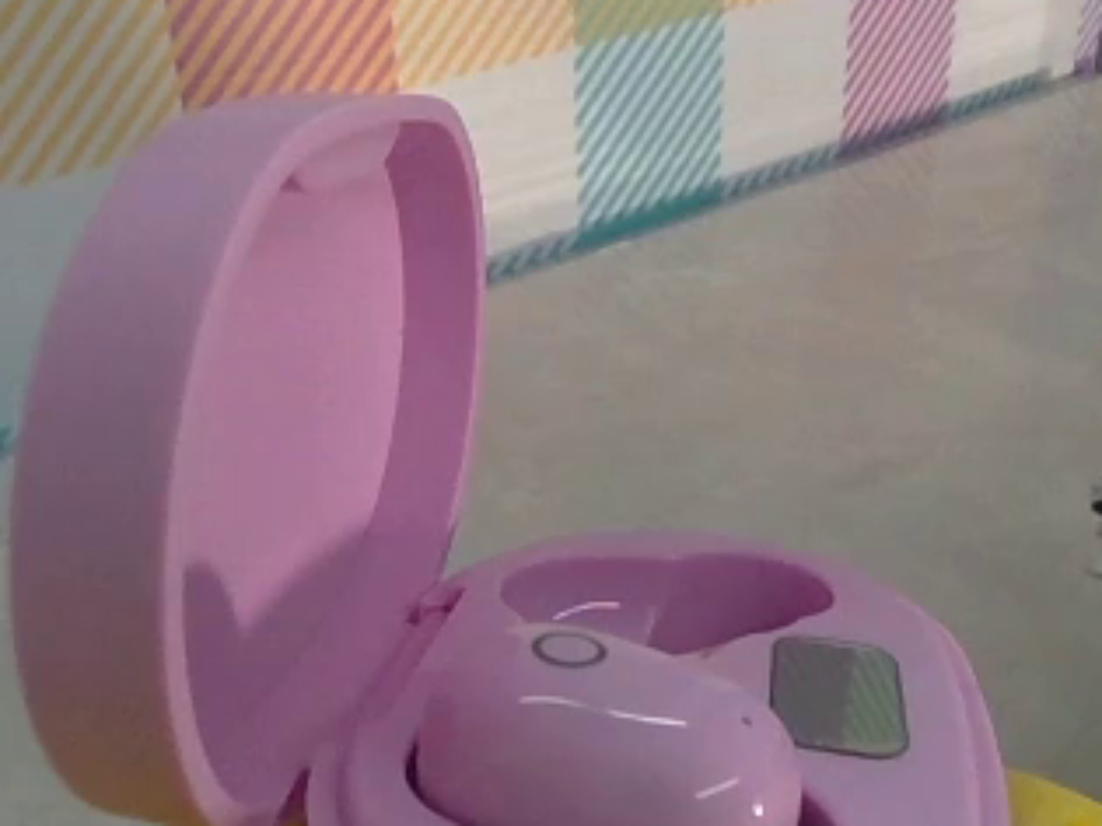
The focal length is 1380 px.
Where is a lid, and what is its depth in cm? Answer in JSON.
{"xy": [257, 369], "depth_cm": 8.8}
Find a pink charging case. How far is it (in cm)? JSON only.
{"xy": [239, 617], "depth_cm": 8.4}
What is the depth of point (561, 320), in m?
0.555
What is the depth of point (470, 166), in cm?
10.1
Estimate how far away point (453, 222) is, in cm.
10.6
